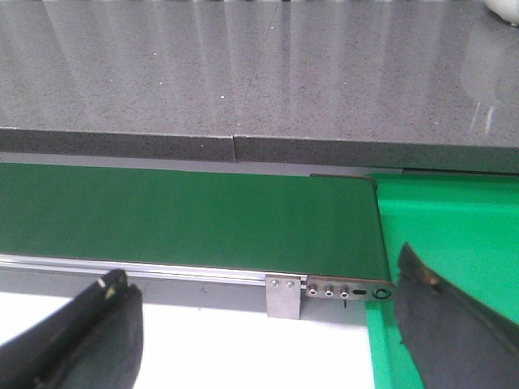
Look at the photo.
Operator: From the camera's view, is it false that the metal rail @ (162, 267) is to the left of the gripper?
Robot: no
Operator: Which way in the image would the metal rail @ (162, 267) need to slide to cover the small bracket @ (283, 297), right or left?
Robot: right
